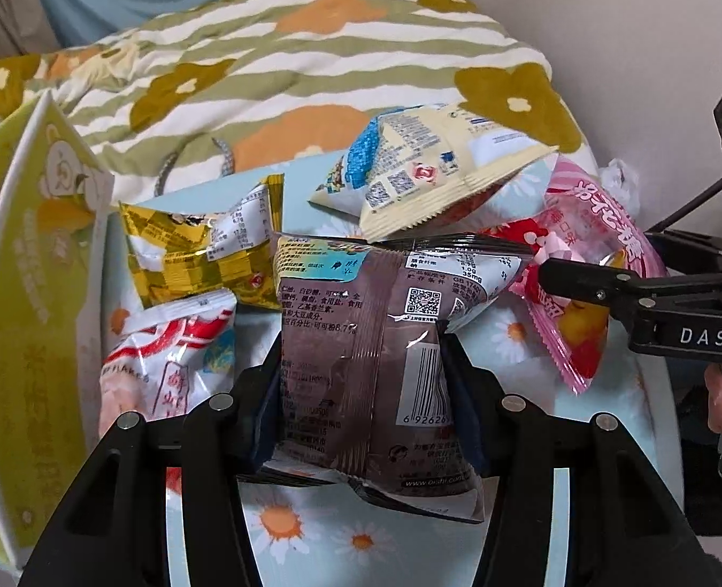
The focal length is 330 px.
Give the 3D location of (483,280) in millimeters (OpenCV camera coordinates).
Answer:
(46, -4, 118)

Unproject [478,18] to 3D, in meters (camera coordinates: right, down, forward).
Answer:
(0.318, -0.727, 0.614)

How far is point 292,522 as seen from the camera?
0.541 ft

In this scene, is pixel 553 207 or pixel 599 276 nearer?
pixel 599 276

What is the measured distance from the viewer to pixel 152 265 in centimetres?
15.6

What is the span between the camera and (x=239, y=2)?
1.977 ft

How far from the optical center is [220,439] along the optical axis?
69mm

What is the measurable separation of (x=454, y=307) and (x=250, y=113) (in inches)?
21.66

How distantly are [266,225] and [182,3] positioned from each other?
143.7 centimetres

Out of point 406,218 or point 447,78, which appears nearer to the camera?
point 406,218

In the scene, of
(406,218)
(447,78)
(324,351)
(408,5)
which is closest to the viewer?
(324,351)

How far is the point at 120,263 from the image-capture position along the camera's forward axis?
214 mm

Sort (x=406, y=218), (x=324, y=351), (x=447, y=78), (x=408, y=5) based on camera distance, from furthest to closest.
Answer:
(x=408, y=5)
(x=447, y=78)
(x=406, y=218)
(x=324, y=351)

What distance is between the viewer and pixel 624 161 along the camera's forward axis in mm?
563

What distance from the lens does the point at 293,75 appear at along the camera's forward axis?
525 millimetres

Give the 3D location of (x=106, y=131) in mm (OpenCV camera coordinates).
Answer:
(-548, -322, 481)

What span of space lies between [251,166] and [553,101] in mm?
587

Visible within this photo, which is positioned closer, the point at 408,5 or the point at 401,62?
the point at 401,62

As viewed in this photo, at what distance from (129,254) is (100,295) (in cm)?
7.8

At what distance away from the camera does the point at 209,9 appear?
602 mm

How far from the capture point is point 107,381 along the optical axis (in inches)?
4.75

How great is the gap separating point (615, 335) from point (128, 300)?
1.210 feet

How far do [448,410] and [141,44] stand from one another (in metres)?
1.055
